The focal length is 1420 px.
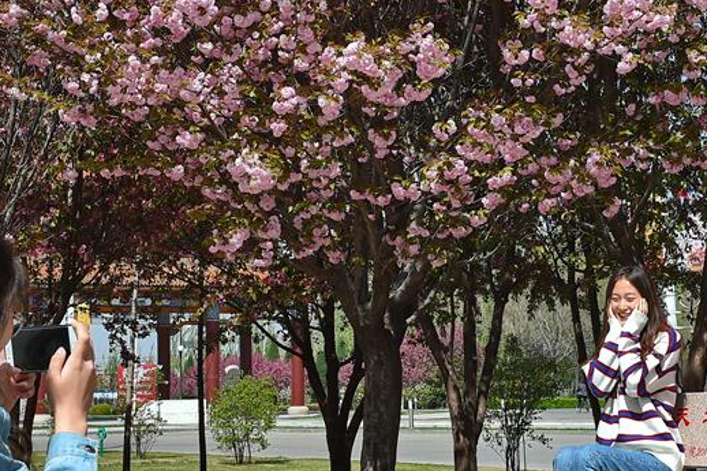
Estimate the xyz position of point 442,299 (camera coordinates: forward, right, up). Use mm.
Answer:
(18666, 1177, -846)

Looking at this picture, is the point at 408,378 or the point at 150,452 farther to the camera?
the point at 408,378

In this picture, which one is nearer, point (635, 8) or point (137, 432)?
point (635, 8)

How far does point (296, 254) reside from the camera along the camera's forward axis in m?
10.7

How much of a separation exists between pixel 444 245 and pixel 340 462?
30.5ft

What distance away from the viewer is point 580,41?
9.54m

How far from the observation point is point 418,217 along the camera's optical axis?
10.7 metres

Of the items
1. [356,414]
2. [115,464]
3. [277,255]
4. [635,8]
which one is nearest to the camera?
[635,8]

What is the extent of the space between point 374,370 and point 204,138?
2.58 meters

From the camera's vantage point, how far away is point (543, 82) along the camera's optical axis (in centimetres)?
1091

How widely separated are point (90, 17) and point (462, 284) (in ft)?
20.1

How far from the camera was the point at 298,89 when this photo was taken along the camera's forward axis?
31.4ft

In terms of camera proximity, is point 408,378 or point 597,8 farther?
point 408,378

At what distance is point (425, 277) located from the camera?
11237 millimetres

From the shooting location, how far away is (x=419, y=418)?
2198 inches

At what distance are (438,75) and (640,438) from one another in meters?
3.13

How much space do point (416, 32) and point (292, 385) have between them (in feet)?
194

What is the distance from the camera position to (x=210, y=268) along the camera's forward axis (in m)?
19.0

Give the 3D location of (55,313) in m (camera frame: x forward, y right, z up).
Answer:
(14.61, -3.00, -0.78)

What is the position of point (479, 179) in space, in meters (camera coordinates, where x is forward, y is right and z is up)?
(10.72, 0.96, 0.42)

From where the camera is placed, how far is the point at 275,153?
31.5ft

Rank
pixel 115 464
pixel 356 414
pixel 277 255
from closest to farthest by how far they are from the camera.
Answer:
pixel 277 255
pixel 356 414
pixel 115 464

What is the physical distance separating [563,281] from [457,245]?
5.28 metres
